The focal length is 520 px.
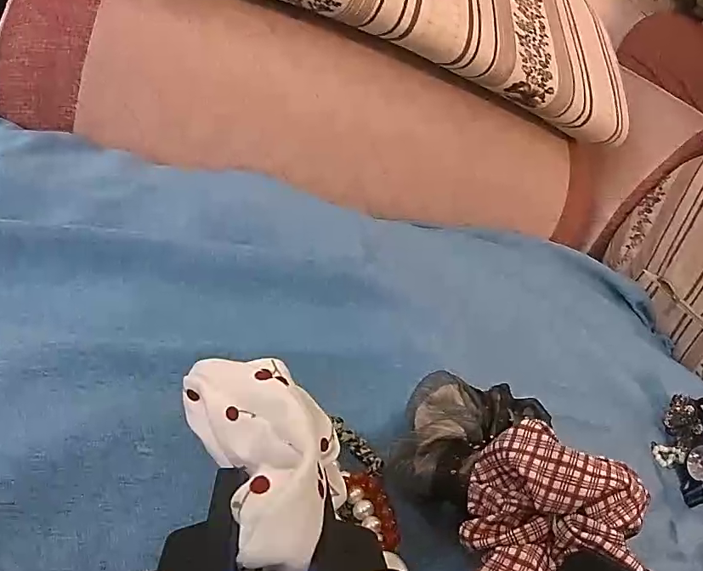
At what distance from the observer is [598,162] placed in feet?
2.438

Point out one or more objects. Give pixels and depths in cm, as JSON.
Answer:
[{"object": "bed", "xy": [73, 325], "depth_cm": 22.9}, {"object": "cherry scrunchie", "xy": [264, 452], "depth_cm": 9.6}]

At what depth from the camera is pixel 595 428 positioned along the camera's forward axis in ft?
1.280

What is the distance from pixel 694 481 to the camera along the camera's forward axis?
40.2cm

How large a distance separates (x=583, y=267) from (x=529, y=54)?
29.8 centimetres

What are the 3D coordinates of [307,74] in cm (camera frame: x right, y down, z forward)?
(-3.9, -21.6, 50.0)

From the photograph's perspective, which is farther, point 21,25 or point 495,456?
point 21,25

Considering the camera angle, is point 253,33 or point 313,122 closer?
point 253,33

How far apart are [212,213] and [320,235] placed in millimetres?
95

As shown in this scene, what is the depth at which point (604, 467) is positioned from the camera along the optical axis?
0.169 meters

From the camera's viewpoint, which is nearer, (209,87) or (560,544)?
(560,544)

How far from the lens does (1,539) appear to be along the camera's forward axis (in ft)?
0.444

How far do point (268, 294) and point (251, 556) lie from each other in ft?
0.832

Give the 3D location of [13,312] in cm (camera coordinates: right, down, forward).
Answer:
(-16.6, 0.9, 21.9)

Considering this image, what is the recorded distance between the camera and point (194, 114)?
47.0 centimetres

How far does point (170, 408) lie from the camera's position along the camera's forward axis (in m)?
0.219

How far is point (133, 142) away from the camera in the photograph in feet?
1.500

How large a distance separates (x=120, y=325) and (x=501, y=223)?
541 mm
